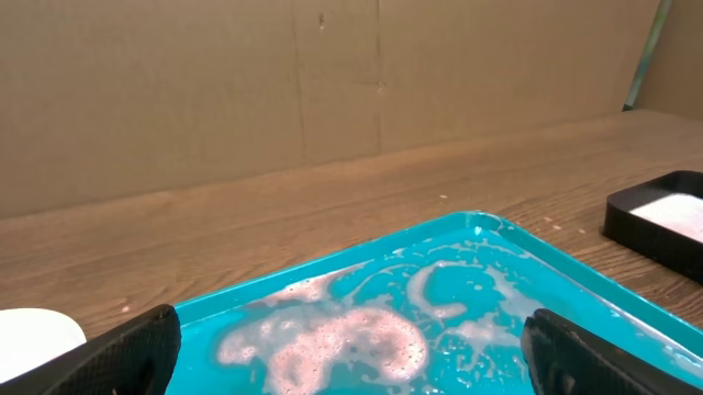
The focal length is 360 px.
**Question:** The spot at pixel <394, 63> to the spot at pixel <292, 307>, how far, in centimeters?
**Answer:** About 47.2 cm.

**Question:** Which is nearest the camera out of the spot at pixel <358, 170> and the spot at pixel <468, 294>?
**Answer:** The spot at pixel <468, 294>.

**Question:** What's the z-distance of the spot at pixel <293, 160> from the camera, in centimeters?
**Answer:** About 63.8 cm.

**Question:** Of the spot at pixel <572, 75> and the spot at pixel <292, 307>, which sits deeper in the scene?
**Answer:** The spot at pixel <572, 75>.

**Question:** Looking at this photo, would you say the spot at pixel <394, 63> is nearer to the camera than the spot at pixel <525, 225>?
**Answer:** No.

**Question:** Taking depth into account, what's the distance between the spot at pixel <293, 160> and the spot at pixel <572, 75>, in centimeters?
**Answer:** About 64.8 cm.

